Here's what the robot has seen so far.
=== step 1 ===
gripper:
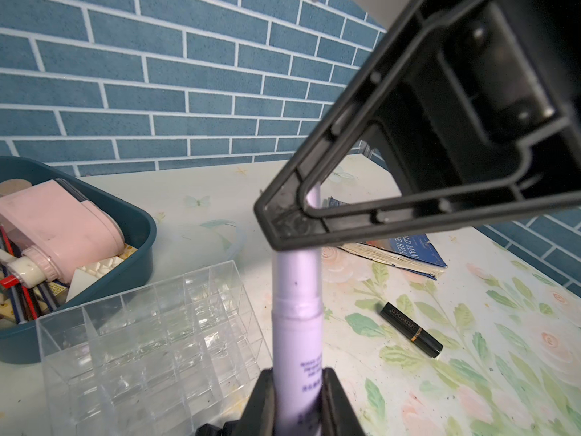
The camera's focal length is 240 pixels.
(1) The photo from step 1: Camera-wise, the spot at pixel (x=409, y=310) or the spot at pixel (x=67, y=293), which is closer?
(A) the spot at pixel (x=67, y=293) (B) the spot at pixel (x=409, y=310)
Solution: (A)
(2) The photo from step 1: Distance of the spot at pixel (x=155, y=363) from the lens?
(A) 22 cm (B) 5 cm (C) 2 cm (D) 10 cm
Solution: (A)
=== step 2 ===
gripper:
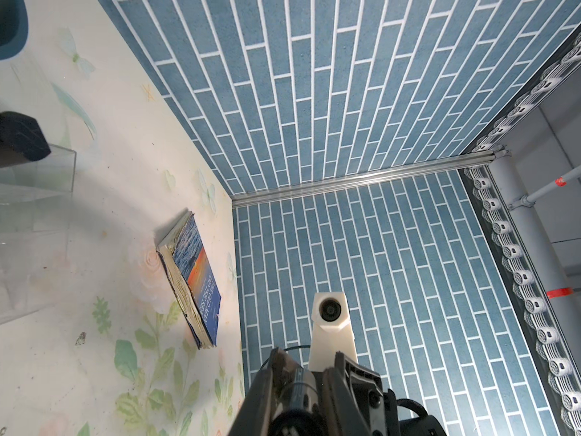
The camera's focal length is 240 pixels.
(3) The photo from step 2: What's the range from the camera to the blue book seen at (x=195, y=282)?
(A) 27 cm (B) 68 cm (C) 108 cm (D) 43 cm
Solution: (D)
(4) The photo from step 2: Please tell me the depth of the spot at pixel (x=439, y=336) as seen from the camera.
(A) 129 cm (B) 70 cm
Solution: (B)
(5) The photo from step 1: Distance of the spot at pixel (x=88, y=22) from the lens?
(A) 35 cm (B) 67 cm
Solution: (A)
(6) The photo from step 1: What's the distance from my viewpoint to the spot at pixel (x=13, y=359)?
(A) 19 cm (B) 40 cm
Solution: (A)
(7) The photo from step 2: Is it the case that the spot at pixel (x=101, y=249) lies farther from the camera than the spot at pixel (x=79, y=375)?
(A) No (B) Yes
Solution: (B)
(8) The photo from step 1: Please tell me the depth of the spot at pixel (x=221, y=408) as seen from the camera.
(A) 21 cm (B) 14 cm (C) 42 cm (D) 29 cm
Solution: (A)
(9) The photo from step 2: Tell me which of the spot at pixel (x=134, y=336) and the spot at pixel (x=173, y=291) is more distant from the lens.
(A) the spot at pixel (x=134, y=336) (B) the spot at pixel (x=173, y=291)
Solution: (B)
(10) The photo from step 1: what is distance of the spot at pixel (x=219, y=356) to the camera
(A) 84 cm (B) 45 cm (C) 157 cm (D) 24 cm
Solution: (D)
